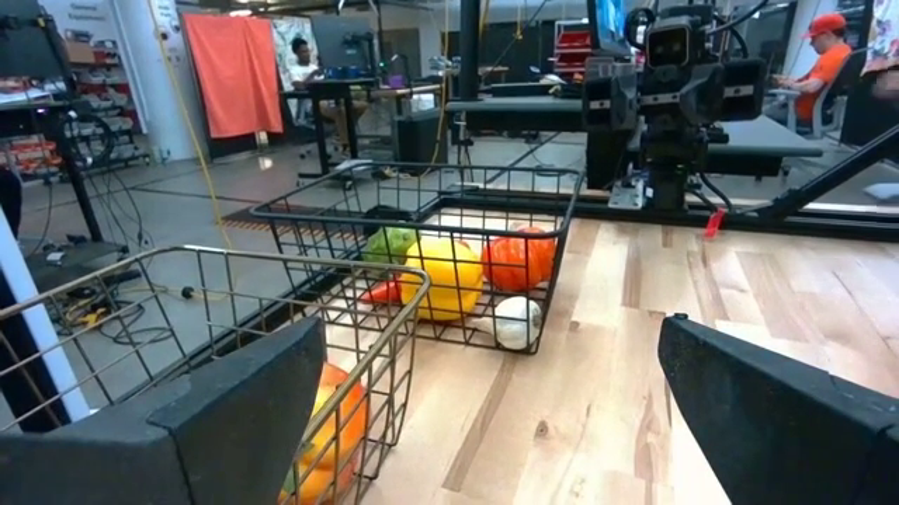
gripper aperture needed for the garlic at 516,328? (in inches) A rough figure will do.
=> 2 in
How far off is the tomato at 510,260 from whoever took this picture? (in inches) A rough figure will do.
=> Around 19 in.
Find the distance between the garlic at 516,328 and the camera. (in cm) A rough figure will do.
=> The garlic at 516,328 sits about 40 cm away.
